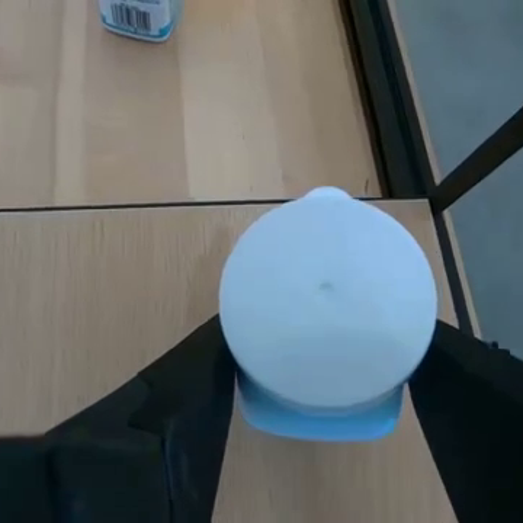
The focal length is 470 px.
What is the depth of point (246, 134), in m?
0.241
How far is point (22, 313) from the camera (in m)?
0.152
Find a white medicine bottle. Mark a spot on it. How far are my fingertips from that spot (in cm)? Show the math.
Where the fingertips would meet: pixel (321, 339), depth ~ 10.9 cm
White medicine bottle: pixel (329, 304), depth ~ 8.1 cm
Forward = object depth - fingertip depth = 8.1 - 10.9 = -2.8 cm
Right of the fingertips ~ -0.1 cm
Down from the fingertips ~ -1.1 cm
Straight-line distance = sqrt(forward**2 + right**2 + down**2) = sqrt((-2.8)**2 + (-0.1)**2 + (-1.1)**2) = 3.0 cm
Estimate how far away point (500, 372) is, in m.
0.075
